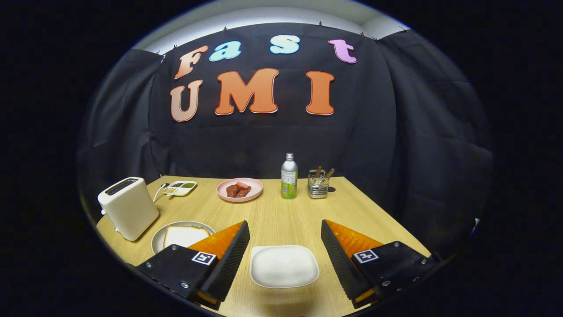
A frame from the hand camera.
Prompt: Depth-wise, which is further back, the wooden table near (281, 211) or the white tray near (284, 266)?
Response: The more distant is the wooden table.

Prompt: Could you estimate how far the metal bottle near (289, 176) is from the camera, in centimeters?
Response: About 52.5 centimeters.

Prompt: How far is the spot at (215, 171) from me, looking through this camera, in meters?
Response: It's roughly 0.879 meters from the lens.

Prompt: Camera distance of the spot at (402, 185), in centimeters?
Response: Its depth is about 61.8 centimeters.

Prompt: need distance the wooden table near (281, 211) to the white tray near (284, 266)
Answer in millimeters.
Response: Estimated: 258 millimeters.

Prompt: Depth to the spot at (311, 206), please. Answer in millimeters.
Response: Approximately 509 millimeters.

